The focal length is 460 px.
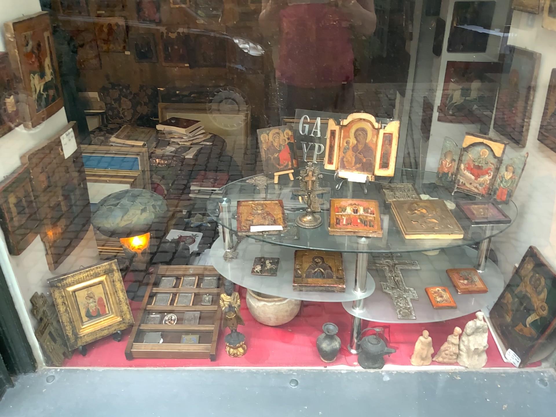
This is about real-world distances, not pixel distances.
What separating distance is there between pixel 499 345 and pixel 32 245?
1.35m

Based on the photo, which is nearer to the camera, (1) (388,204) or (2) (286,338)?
(1) (388,204)

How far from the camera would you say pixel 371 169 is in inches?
41.8

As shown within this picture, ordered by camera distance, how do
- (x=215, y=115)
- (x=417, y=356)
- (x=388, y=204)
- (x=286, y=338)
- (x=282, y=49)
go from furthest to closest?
1. (x=286, y=338)
2. (x=417, y=356)
3. (x=388, y=204)
4. (x=215, y=115)
5. (x=282, y=49)

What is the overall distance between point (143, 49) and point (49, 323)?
33.5 inches

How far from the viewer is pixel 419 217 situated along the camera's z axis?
3.96 ft

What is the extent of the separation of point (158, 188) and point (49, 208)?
440mm

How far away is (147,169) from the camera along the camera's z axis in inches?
40.7

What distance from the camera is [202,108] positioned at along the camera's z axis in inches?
37.5

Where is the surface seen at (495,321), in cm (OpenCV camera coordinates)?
(68, 34, 141)

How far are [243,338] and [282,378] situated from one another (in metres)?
0.20

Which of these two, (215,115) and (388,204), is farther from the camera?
(388,204)

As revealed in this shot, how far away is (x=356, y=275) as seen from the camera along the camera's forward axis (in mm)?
1397

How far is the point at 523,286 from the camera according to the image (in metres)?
1.35

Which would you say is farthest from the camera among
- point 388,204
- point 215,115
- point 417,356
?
point 417,356

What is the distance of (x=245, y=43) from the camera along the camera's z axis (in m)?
0.89

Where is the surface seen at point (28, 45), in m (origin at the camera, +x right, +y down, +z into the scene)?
(-0.64, -0.42, 1.20)

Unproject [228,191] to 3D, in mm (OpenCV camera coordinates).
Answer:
(-135, -53, 1381)

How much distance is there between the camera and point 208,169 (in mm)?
1025

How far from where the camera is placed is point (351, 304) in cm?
132

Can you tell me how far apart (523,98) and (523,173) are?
536 mm

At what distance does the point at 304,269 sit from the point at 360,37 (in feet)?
2.34

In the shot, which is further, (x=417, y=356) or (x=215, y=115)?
(x=417, y=356)
